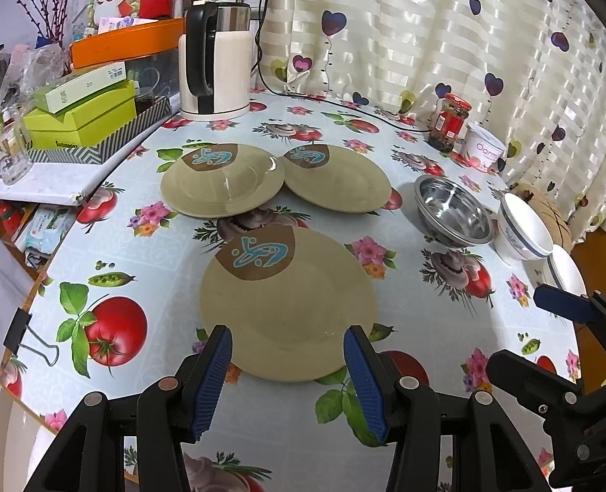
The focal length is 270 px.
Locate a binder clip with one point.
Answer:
(22, 333)

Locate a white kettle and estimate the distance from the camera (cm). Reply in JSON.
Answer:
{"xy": [216, 61], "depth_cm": 35.7}

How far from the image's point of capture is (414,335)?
0.726 ft

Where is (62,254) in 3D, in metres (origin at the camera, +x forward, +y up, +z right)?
(0.210, -0.004, -0.272)

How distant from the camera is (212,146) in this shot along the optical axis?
0.34 m

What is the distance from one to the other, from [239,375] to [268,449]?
62mm

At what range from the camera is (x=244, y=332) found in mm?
193

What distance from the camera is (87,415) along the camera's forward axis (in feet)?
0.15

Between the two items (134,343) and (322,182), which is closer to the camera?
(134,343)

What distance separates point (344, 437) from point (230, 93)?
52.3cm

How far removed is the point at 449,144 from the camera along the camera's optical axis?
51.0 centimetres

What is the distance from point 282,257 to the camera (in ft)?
0.81

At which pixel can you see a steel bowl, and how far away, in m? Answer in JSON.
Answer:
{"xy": [452, 217], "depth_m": 0.340}

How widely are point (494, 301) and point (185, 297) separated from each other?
347 mm

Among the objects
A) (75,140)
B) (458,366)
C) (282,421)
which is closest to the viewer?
(282,421)

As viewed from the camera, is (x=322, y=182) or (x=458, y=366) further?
(x=322, y=182)

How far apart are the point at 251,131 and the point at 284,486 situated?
18.71 inches

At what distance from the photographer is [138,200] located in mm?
279

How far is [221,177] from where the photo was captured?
0.31m

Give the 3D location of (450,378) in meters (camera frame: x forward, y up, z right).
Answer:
(0.196, -0.119, 0.140)
